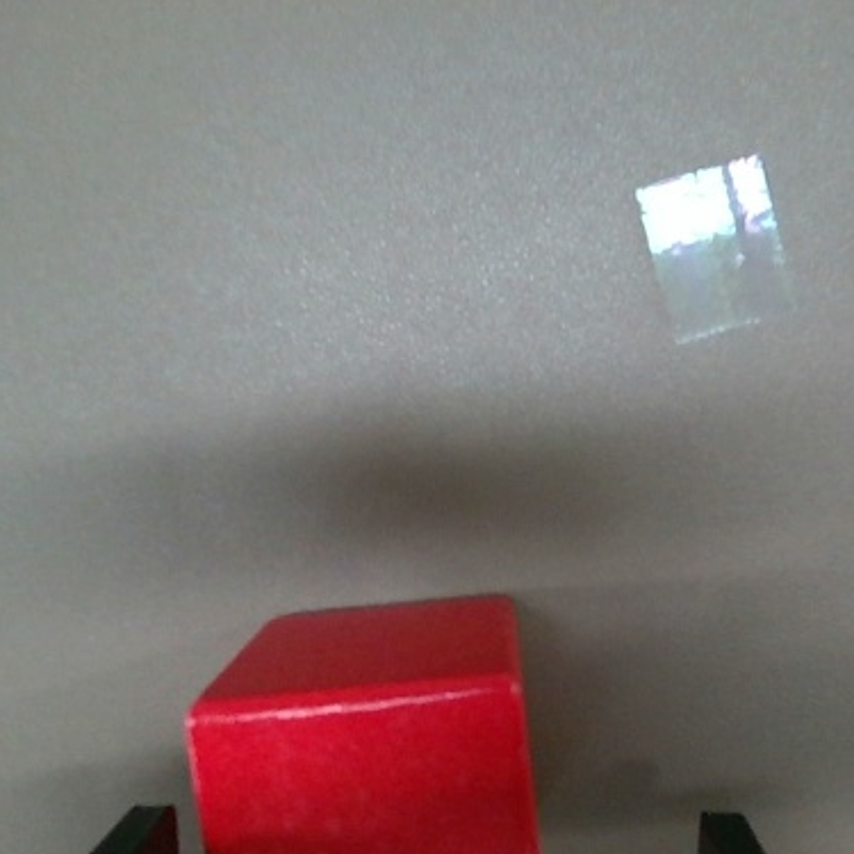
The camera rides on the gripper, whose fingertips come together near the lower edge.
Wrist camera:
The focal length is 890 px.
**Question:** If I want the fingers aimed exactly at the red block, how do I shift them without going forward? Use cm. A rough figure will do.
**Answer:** 1 centimetre left and 3 centimetres up

